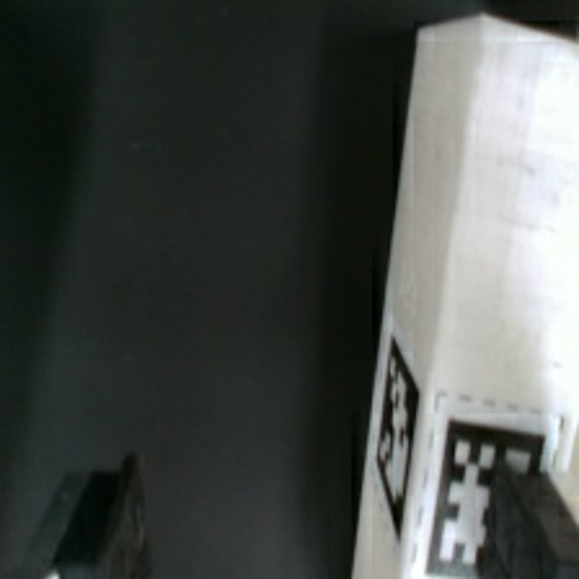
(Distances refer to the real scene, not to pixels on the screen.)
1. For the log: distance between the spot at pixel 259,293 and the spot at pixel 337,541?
About 5.2 cm, straight-line.
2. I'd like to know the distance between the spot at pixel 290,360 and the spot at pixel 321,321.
approx 1.1 cm
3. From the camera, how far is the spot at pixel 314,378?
12.0 cm, roughly.
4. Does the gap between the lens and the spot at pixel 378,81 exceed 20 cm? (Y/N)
N
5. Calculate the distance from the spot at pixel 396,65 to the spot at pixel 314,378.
About 5.4 cm, straight-line.
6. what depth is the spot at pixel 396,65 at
It's about 10.7 cm away.
